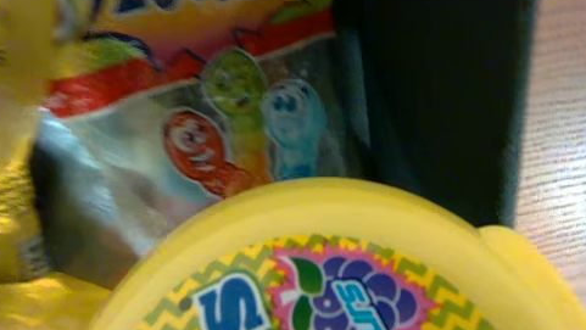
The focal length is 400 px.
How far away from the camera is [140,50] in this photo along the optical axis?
87 mm

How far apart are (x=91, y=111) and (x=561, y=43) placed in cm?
16.1

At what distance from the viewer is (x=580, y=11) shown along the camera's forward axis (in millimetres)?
140

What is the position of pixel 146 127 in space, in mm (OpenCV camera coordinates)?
(-34, -9, 95)

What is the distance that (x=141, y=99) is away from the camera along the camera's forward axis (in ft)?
0.303

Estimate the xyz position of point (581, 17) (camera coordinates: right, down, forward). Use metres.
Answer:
(0.110, -0.057, 0.141)

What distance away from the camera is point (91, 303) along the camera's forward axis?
0.330 ft

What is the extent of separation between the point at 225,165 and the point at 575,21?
5.58 inches

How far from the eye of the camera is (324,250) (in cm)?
6.2

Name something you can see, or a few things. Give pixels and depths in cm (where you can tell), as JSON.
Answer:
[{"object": "round yellow candy tub", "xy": [335, 296], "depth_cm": 6.0}, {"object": "box wall", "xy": [439, 65]}]

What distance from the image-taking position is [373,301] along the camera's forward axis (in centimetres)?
6.0

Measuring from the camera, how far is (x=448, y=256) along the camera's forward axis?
60 millimetres

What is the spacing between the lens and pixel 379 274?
0.060 meters

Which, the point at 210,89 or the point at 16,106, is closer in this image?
the point at 16,106

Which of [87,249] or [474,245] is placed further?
[87,249]

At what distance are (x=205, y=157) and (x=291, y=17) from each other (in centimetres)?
4.2

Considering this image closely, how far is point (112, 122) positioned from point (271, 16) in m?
0.045

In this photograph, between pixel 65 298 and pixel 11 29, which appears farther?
pixel 65 298
